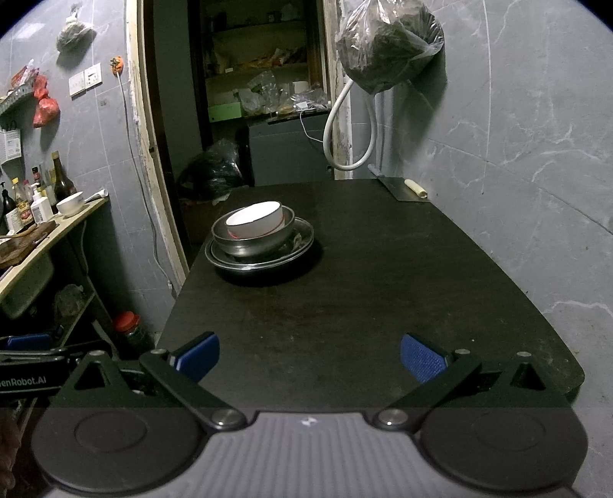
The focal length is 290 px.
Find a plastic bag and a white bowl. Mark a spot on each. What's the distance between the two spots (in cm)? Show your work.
Plastic bag: pixel (386, 40), depth ≈ 41.1 cm
White bowl: pixel (256, 220), depth ≈ 38.6 cm
Gap across the image ≈ 43.6 cm
Depth gap = 41.1 − 38.6 = 2.5 cm
Straight-line distance = √(gap across the image² + depth gap²) = √(43.6² + 2.5²) = 43.7 cm
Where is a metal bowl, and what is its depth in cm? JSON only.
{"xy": [241, 248], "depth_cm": 38.1}
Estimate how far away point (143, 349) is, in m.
1.17
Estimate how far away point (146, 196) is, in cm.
96.6
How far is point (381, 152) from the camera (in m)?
0.91
